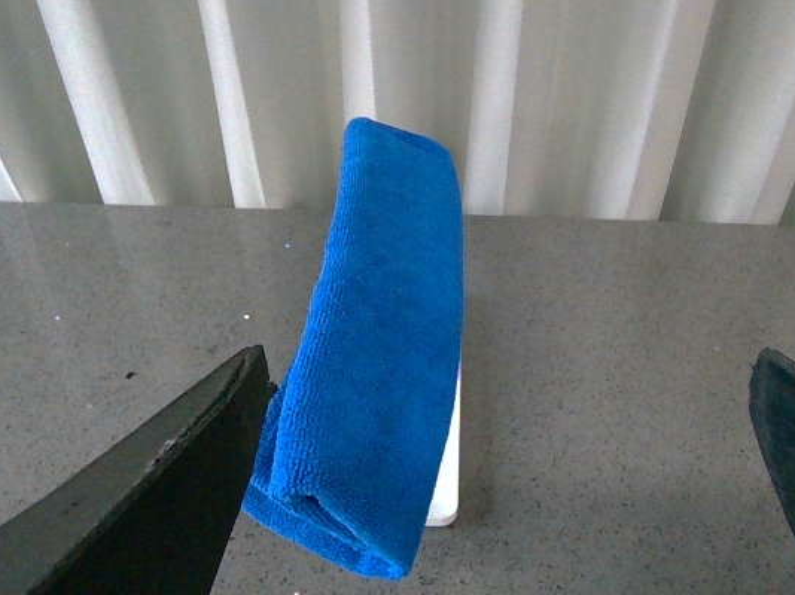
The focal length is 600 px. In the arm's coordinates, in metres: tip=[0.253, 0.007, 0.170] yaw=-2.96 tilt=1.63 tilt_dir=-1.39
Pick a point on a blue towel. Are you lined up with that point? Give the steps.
Blue towel: at (355, 432)
Going straight down, the gripper lands: below the image
Offset right in the image ≈ -0.047 m
Offset up in the image ≈ 0.115 m
Image right, in the arm's axes = (cos(yaw), sin(yaw)) = (cos(-2.96), sin(-2.96)) = (-0.984, -0.181)
Image up, in the arm's axes = (-sin(yaw), cos(yaw)) = (0.181, -0.984)
Move = offset right · image right + offset up · image up = -0.047 · (-0.984, -0.181) + 0.115 · (0.181, -0.984) = (0.067, -0.105) m
New position = tip + move = (0.253, 0.007) + (0.067, -0.105) = (0.320, -0.098) m
Distance to move = √(0.067² + (-0.105)²) = 0.125 m
Lined up (within 0.02 m)? 0.125 ≥ 0.02, so no
